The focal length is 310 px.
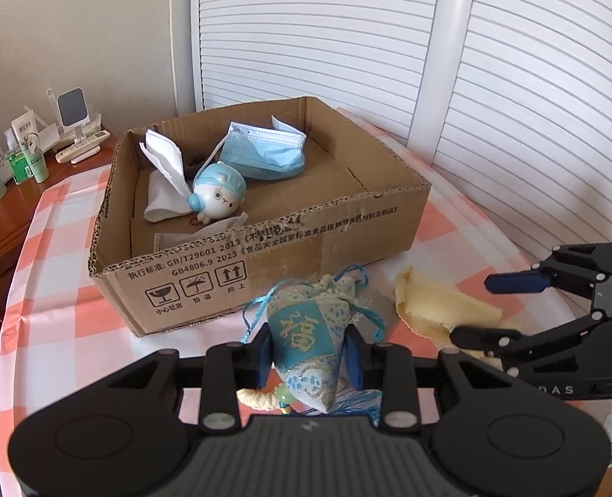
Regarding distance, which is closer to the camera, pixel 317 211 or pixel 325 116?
pixel 317 211

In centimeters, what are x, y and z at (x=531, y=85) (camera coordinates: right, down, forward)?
(29.4, -21.8, 28.2)

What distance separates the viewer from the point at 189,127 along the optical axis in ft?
1.16

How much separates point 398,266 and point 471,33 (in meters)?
0.34

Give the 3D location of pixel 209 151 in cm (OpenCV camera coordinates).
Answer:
(-12.9, -12.9, 38.5)

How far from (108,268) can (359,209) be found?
169 mm

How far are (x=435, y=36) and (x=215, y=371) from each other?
0.47 m

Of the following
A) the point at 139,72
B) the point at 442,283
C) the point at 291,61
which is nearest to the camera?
the point at 442,283

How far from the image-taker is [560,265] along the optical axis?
6.70 inches

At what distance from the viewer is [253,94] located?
725 millimetres

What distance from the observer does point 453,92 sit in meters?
0.37

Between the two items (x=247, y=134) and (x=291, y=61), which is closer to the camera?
(x=247, y=134)

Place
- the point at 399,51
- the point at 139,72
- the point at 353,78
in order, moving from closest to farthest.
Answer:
the point at 399,51 → the point at 353,78 → the point at 139,72

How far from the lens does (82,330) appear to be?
0.21 meters

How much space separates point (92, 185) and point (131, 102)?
0.61 m

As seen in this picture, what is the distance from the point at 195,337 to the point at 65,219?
260 mm

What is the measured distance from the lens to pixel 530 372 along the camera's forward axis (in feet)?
0.39

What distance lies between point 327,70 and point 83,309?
574 mm

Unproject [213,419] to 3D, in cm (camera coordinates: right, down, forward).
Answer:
(-2.1, 3.8, 5.9)

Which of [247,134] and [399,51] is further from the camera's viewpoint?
[399,51]

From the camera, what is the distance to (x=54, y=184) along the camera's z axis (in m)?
0.46

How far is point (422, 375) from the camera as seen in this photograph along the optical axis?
3.47 inches

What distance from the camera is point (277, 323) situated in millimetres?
133
